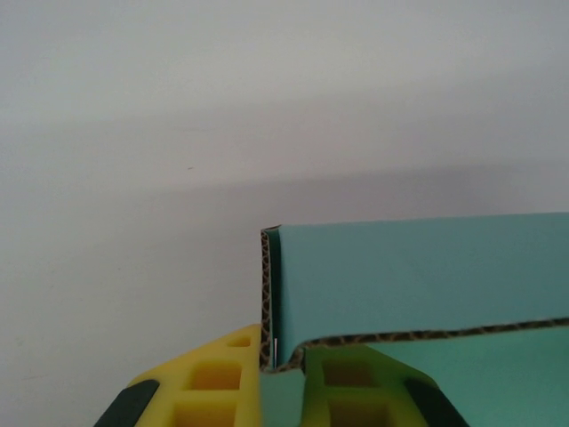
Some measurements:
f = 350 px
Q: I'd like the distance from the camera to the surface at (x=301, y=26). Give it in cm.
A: 30.8
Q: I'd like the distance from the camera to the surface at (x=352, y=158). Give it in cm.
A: 24.3
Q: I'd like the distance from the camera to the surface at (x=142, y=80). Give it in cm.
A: 26.1
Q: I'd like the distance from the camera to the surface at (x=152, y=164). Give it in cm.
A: 22.7
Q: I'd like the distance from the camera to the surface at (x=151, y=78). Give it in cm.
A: 26.3
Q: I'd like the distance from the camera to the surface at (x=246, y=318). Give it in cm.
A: 18.7
